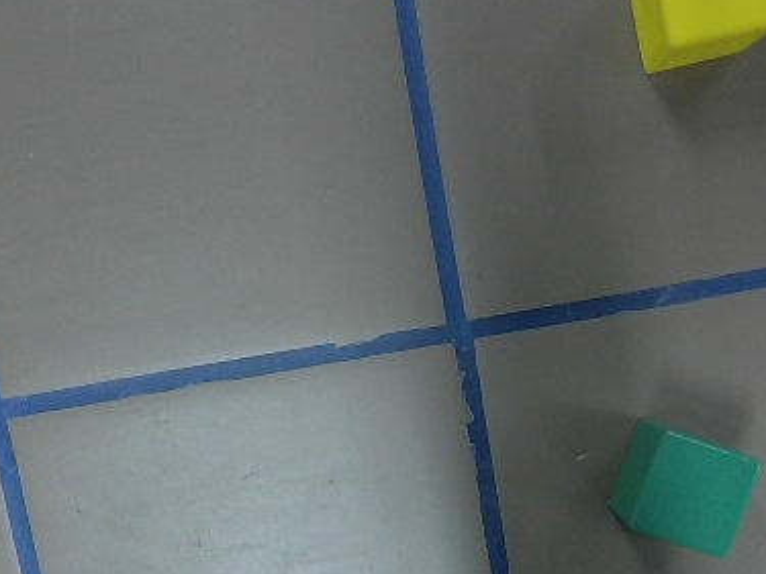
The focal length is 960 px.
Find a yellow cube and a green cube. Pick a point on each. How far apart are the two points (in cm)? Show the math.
Yellow cube: pixel (705, 3), depth ~ 41.3 cm
Green cube: pixel (683, 491), depth ~ 44.6 cm
Offset in the image plane ~ 21.4 cm
Depth offset = 44.6 - 41.3 = 3.3 cm
Total distance = sqrt(offset in the image plane**2 + depth offset**2) = sqrt(21.4**2 + 3.3**2) = 21.7 cm
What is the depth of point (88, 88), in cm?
45.0
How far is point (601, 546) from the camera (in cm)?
50.4
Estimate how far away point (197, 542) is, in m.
0.498
